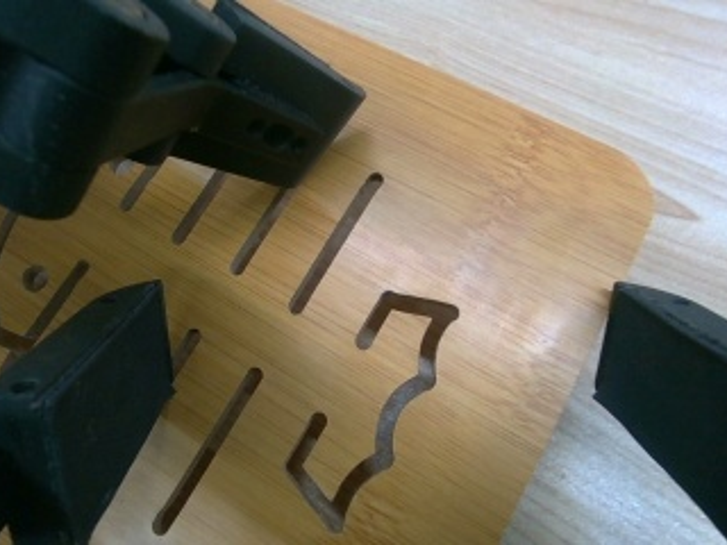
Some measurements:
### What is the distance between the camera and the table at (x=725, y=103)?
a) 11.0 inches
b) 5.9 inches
b

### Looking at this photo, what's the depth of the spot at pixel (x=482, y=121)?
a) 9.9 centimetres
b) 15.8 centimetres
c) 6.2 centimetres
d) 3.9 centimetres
a

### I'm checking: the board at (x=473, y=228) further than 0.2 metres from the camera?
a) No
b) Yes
a

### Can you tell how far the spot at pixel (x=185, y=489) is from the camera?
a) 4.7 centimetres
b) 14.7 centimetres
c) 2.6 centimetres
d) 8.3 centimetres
d

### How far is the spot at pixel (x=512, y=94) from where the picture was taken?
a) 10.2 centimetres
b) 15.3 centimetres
b

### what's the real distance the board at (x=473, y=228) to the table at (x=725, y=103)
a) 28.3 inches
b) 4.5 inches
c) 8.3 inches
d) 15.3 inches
b

